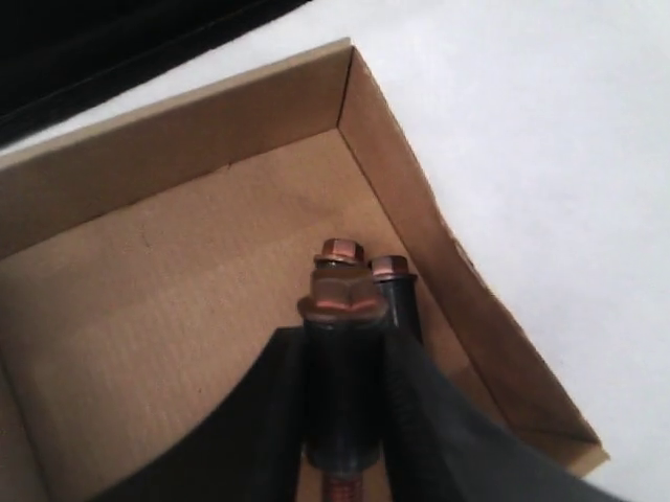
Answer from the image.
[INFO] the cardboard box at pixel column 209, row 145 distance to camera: 18.5 centimeters.
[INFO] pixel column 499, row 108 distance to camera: 23.5 centimeters.
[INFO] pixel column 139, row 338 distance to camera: 18.0 centimeters.
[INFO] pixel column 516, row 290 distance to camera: 20.8 centimeters.
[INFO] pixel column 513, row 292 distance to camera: 20.8 centimeters.
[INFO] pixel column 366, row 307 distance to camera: 10.6 centimeters.
